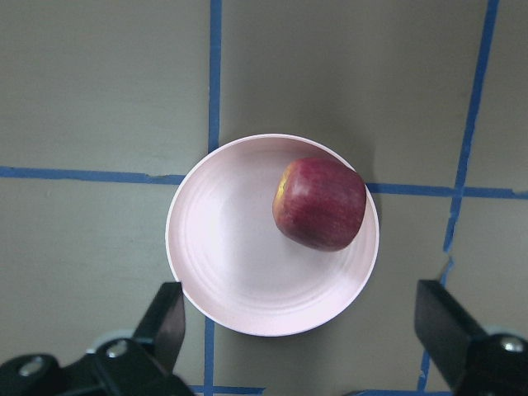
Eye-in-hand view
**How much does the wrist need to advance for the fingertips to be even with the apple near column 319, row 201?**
That'd be 142 mm.

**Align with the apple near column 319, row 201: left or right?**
Should be right.

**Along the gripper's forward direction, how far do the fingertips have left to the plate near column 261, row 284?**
Something like 218 mm.

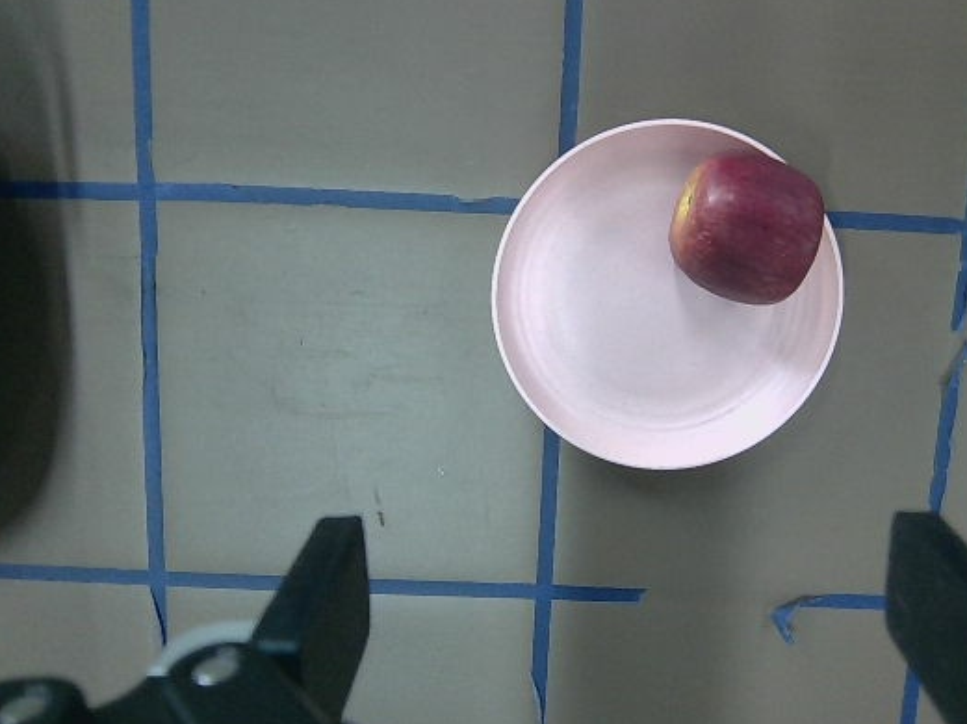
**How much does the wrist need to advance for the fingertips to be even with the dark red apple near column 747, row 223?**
That'd be 283 mm.

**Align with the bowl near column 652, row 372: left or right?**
Should be right.

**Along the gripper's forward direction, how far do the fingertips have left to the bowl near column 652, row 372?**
Something like 350 mm.

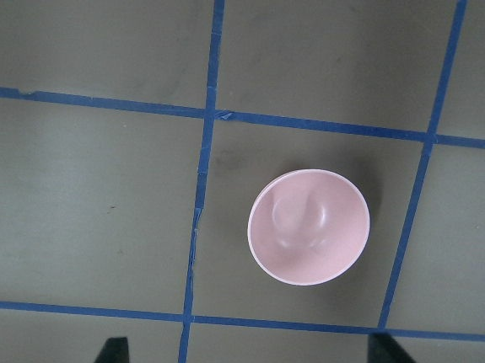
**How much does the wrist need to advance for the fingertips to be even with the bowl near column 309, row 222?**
That'd be 274 mm.

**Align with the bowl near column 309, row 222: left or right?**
Should be right.

